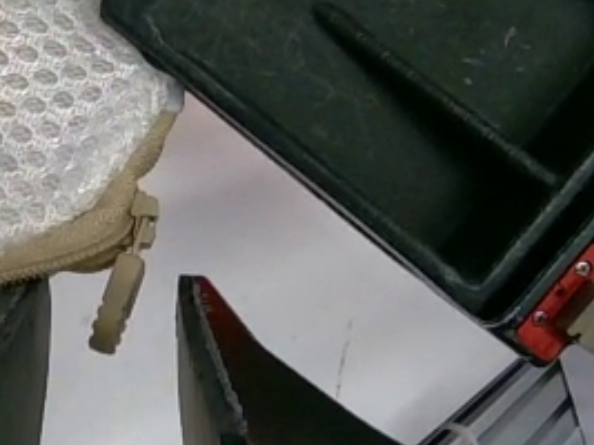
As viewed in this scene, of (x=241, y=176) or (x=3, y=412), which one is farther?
(x=241, y=176)

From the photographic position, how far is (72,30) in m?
0.14

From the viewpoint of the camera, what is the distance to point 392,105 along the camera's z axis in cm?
15.2

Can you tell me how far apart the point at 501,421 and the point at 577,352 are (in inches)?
4.99

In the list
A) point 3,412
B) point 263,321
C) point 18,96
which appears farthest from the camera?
point 263,321

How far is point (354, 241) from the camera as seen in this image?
523 mm

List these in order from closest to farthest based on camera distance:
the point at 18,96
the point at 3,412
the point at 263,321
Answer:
the point at 3,412 → the point at 18,96 → the point at 263,321

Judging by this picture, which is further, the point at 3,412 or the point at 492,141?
the point at 492,141

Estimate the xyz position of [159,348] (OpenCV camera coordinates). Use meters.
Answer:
(-0.060, 0.054, 0.376)

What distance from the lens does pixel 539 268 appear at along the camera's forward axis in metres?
0.14

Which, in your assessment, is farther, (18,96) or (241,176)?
(241,176)

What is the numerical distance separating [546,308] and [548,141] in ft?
0.10

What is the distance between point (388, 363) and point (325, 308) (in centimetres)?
6.8

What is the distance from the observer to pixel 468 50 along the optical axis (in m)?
0.15

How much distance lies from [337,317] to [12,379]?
0.40 m

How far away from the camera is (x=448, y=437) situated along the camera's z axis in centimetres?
56.6

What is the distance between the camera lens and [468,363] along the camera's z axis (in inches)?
24.19

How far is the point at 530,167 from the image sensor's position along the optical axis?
14.6 cm

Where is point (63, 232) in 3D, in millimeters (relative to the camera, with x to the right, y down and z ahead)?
(-37, 2, 135)

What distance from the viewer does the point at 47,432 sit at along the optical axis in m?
0.32

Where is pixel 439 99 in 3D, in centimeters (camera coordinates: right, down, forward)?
(2.3, -2.0, 14.7)

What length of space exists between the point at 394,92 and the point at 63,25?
57mm
